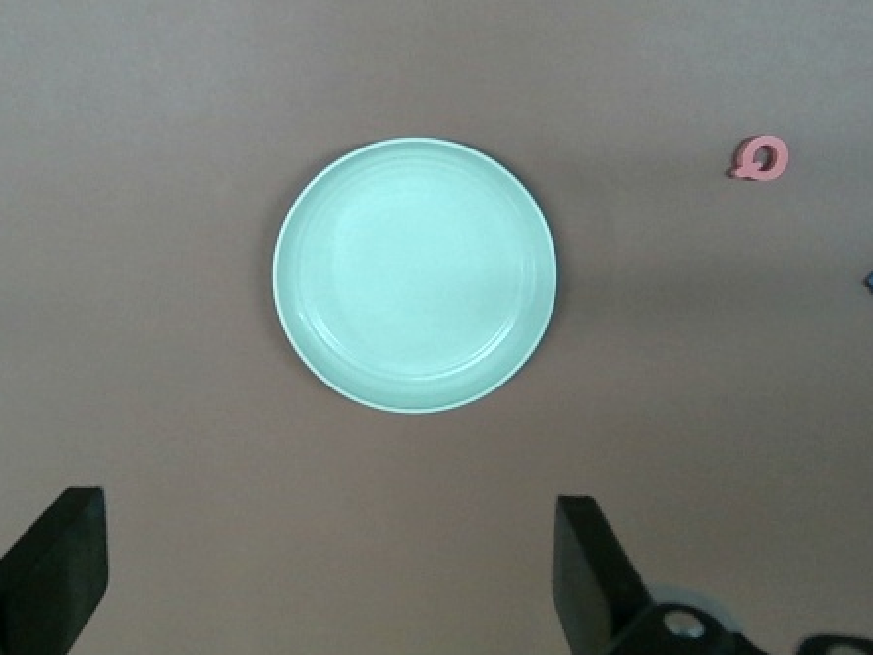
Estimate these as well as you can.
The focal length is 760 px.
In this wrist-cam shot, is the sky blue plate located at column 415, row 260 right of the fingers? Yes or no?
Yes

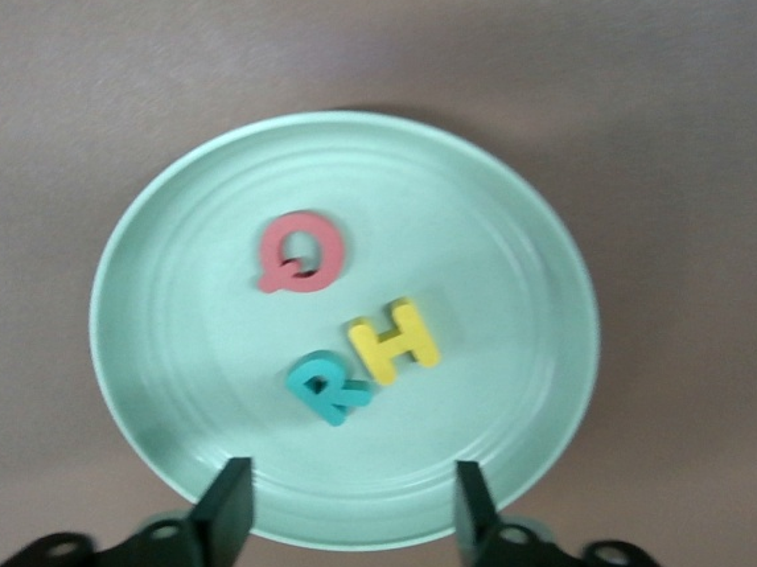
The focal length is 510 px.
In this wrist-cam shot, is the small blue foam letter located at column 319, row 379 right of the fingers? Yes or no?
No

